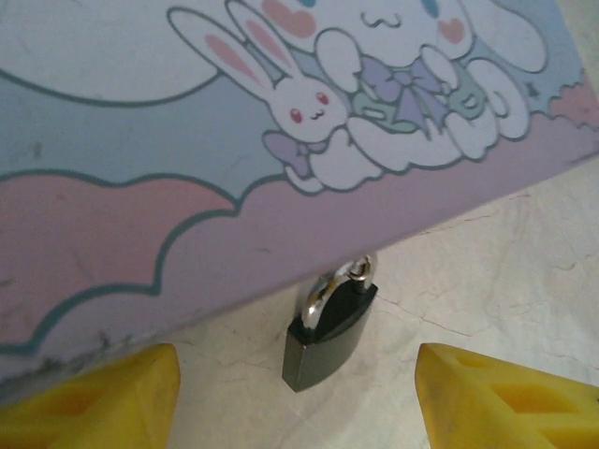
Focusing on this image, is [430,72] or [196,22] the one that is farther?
[430,72]

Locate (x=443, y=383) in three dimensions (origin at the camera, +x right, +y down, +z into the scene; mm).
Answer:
(32, 34, 78)

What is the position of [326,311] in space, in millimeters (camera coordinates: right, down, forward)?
(9, 24, 102)

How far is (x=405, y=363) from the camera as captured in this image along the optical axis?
5.73 inches

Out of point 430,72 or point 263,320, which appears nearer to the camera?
point 430,72

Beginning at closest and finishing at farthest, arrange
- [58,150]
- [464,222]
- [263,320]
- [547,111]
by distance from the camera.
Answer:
1. [58,150]
2. [547,111]
3. [263,320]
4. [464,222]

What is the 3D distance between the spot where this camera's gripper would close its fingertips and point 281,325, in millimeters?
32

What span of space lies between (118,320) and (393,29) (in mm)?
69

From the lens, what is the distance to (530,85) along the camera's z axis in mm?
92

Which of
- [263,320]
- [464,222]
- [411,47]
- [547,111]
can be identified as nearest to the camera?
[411,47]

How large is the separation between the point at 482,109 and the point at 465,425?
0.210 feet

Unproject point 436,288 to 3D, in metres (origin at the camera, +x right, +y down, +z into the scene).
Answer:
(0.064, 0.028, 0.164)

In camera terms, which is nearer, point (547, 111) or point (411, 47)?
point (411, 47)

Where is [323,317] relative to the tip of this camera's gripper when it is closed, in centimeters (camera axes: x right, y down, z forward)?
(0.7, -1.0, 0.9)

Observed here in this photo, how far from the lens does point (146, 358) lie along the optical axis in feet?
0.264

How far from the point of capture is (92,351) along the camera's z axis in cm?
3.5

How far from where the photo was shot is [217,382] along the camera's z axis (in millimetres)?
110

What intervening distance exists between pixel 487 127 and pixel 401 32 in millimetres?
27

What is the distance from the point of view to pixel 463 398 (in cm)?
6.9

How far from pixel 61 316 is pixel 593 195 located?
0.334 meters

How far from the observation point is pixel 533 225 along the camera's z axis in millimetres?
216

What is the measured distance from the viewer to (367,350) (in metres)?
0.138

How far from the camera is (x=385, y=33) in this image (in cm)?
6.9

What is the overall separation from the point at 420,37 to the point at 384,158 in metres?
0.032

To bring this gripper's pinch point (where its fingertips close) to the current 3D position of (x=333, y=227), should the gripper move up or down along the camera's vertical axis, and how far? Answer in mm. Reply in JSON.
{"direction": "up", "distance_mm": 35}

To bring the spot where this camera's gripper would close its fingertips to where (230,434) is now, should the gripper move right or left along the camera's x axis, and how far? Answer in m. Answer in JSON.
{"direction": "left", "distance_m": 0.020}
